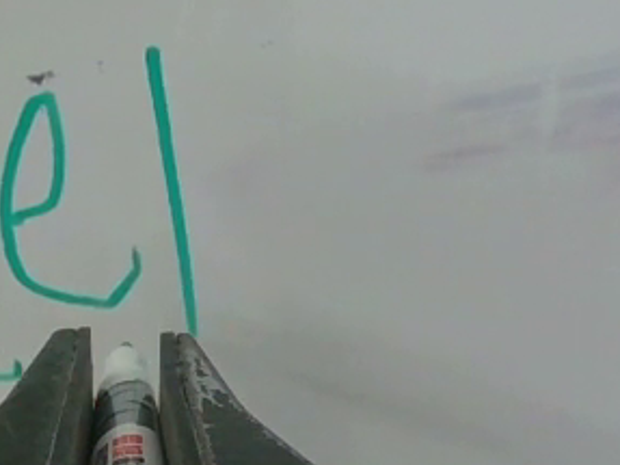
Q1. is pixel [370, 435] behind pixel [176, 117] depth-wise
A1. yes

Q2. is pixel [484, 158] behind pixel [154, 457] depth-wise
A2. yes

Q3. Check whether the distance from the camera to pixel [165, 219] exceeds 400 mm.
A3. no

